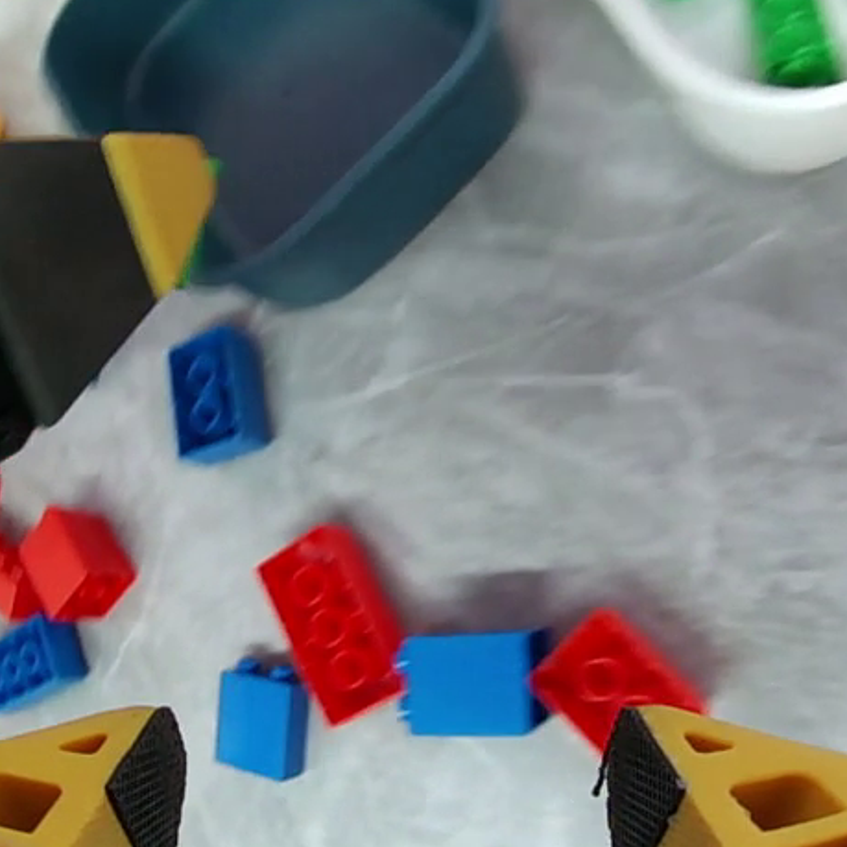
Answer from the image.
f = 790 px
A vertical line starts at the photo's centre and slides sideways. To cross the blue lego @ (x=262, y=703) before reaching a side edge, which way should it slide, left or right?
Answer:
Left.
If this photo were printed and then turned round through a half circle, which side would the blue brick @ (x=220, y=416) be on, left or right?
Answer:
Right.
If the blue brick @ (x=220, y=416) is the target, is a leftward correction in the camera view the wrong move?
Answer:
No.
